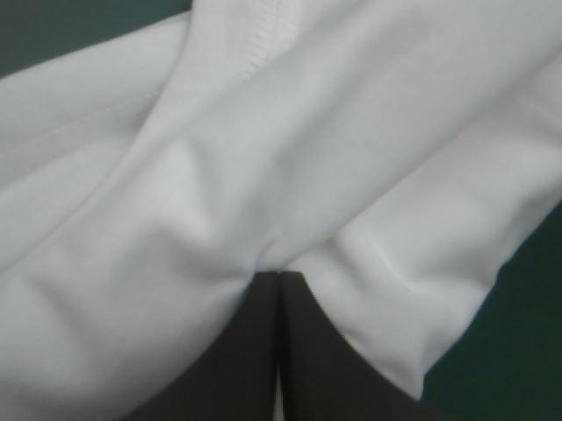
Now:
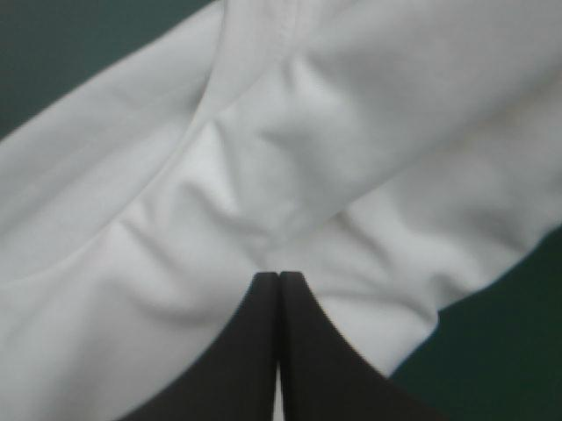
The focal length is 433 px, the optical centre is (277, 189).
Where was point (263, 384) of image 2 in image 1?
on the gripper
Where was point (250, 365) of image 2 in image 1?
on the gripper
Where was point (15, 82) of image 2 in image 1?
out of view
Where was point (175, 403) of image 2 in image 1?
on the gripper
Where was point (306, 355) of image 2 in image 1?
on the gripper
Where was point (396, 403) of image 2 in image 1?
on the gripper
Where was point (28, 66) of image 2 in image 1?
out of view
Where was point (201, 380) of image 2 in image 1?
on the gripper
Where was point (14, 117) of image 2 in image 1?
out of view
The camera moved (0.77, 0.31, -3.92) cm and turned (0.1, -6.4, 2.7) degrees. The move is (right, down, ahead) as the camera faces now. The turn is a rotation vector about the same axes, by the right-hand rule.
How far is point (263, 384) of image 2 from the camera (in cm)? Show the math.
Match in image 1: it moves with the camera, so can't triangulate
Depth by eye ≈ 6.7 cm
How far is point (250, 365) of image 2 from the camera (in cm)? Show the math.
Match in image 1: it moves with the camera, so can't triangulate
Depth by eye ≈ 7.3 cm
